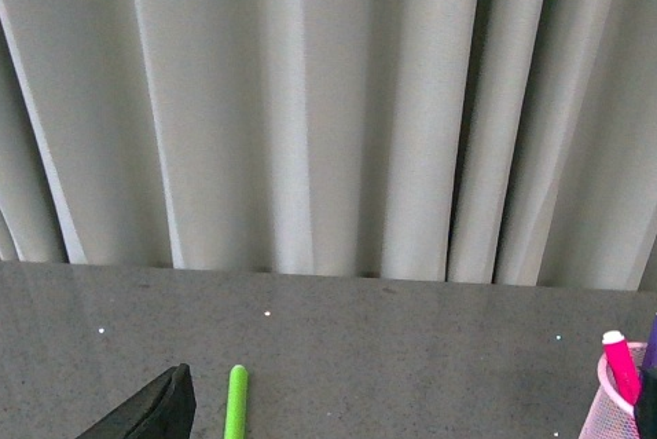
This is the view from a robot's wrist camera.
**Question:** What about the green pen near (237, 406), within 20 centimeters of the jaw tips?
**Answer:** no

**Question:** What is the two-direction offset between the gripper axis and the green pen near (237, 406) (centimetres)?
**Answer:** left: 11.1 centimeters, then down: 25.7 centimeters

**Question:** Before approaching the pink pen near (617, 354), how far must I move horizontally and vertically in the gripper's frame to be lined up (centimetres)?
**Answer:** right: 16.6 centimeters, then down: 16.2 centimeters

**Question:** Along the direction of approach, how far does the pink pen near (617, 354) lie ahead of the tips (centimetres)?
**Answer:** approximately 21.4 centimeters

